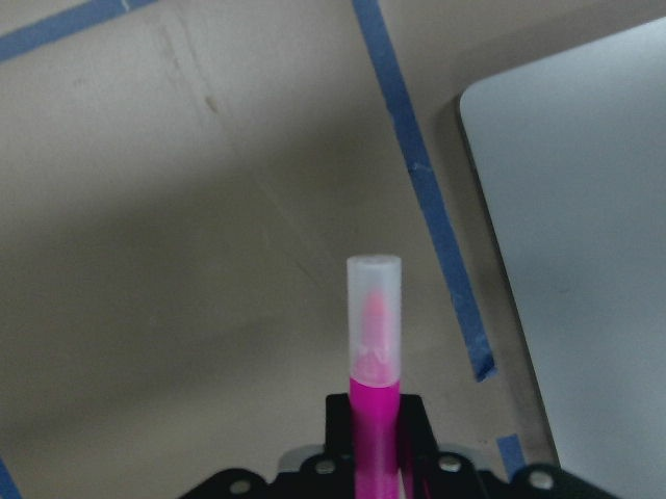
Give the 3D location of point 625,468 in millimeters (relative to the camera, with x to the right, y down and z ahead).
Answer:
(127, 97, 210)

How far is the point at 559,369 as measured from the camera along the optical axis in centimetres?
20.2

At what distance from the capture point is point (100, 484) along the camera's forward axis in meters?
0.22

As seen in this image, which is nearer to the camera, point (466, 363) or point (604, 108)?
point (604, 108)

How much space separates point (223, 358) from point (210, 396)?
0.02 meters

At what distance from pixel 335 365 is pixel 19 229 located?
0.15m

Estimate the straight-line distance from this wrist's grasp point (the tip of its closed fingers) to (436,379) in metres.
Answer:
0.06

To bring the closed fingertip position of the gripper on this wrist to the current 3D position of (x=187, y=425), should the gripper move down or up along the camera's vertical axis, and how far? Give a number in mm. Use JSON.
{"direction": "down", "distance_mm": 22}

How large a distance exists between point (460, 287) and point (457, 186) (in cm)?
4.2

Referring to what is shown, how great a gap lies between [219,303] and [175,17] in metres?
0.12

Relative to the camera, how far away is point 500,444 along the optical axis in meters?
0.21

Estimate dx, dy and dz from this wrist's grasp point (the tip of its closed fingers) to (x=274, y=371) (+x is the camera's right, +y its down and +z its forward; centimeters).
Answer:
(-4.0, -0.4, 5.1)

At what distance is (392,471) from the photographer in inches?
5.66

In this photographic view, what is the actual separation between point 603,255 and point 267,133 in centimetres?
14.3

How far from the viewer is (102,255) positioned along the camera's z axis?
20.4 centimetres

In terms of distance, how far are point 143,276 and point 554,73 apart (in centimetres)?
18.4

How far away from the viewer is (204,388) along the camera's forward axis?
0.701 ft

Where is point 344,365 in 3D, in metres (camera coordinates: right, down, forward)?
(0.003, 0.051, 0.210)

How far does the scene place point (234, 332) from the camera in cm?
20.8

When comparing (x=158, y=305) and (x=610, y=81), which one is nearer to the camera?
(x=610, y=81)

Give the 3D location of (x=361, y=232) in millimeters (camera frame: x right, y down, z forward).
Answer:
(10, -7, 199)

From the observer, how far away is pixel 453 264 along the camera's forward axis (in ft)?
0.66

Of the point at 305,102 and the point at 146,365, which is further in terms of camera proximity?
the point at 146,365

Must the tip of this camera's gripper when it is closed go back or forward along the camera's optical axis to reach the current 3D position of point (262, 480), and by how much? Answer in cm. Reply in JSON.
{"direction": "back", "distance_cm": 5.0}

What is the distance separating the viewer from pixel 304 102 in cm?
19.1
